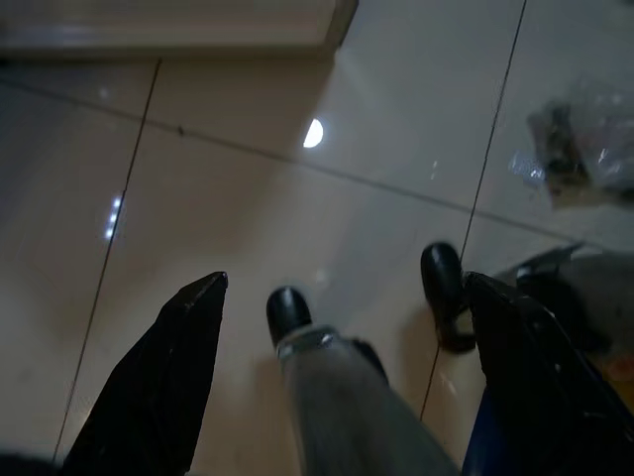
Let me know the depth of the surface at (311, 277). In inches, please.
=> Close to 27.0in.
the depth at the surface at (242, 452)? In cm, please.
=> Around 67.1cm.
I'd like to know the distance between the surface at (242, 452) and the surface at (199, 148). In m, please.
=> 0.522m
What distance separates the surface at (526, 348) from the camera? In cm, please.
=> That's 7.9cm.
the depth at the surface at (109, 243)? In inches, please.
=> Its depth is about 25.8in.
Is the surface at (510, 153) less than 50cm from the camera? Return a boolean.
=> False
